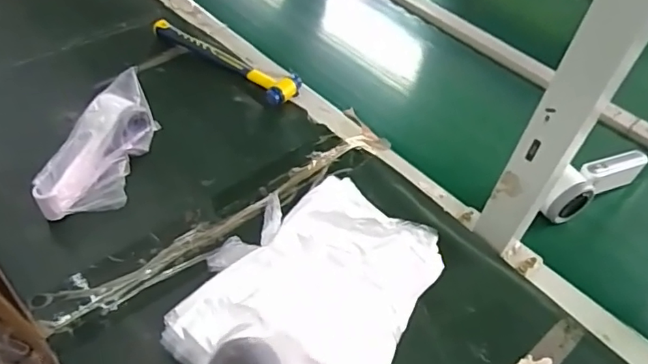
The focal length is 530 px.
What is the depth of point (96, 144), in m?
0.546
